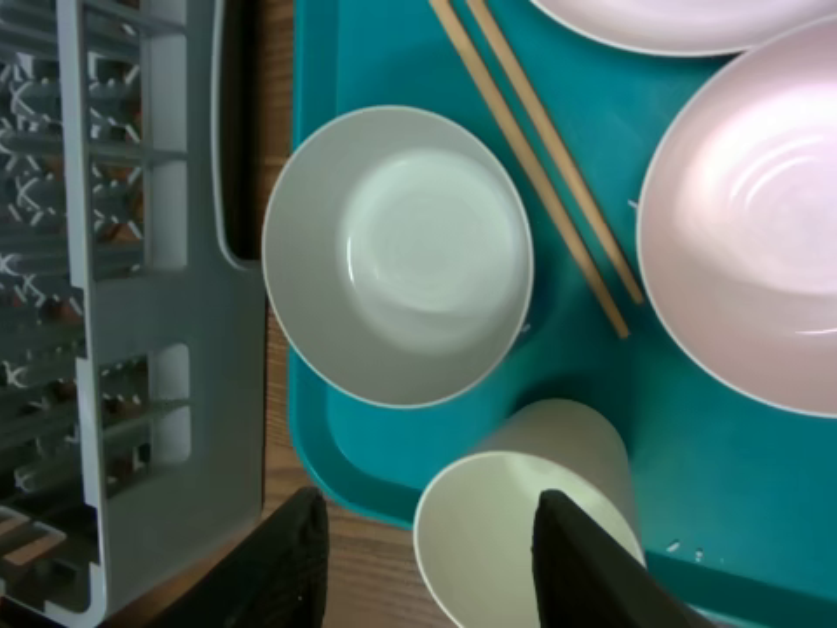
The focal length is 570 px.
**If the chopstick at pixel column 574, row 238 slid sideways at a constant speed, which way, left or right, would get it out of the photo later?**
left

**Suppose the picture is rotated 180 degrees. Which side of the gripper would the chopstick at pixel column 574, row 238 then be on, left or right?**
left

